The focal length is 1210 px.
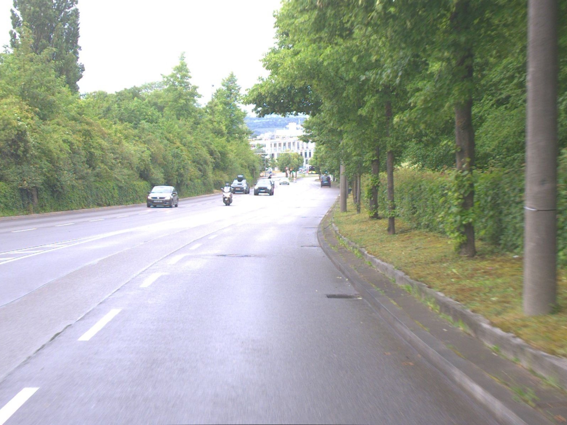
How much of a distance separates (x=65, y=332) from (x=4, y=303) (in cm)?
333

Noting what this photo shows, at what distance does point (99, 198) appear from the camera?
68.9 m

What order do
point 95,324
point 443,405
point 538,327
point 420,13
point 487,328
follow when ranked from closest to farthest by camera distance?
point 443,405
point 538,327
point 487,328
point 95,324
point 420,13

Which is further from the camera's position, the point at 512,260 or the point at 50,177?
the point at 50,177

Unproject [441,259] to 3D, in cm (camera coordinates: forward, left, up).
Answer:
(1842, -239, -71)

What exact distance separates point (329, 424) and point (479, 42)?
358 inches

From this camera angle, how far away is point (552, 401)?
25.9 ft

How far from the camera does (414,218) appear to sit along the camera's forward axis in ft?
102

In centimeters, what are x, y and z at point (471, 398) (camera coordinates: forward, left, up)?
(888, -137, -135)

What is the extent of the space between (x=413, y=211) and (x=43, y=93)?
38.0m

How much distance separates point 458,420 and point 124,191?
2716 inches

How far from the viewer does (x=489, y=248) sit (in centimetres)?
1909

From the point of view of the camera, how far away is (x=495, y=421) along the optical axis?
7961mm

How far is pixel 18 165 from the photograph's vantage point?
54291 mm

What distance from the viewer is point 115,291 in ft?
58.1

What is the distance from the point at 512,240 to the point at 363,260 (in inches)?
212

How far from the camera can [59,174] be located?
59.5m

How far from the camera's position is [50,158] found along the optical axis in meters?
57.6

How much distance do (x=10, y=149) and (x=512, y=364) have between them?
45867 millimetres

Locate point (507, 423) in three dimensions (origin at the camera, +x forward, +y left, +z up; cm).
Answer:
(783, -144, -135)

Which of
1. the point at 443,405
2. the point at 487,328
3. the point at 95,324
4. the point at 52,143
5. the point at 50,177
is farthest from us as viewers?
the point at 52,143

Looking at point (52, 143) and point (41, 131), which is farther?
point (52, 143)

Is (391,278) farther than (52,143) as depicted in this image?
No
